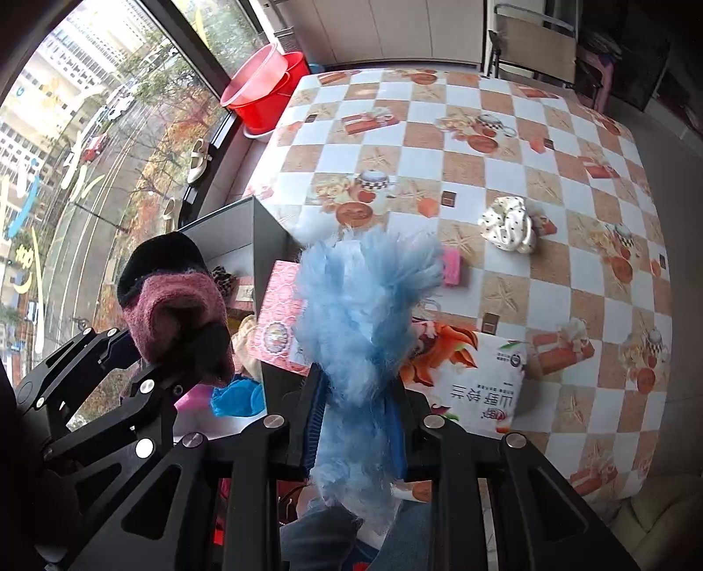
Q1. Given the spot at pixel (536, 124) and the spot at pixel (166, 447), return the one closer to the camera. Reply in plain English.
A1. Between the spot at pixel (536, 124) and the spot at pixel (166, 447), the one that comes first in depth is the spot at pixel (166, 447).

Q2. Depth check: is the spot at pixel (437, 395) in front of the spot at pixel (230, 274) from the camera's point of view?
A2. Yep.

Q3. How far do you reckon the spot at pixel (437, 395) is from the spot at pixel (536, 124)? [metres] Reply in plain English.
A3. The actual distance between the spot at pixel (437, 395) and the spot at pixel (536, 124) is close to 0.491 meters.

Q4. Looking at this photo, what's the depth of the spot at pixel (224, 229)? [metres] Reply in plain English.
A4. The spot at pixel (224, 229) lies at roughly 0.340 meters from the camera.

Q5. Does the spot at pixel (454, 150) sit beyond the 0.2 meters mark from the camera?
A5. Yep.

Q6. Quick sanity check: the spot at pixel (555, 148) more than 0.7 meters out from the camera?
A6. Nope.

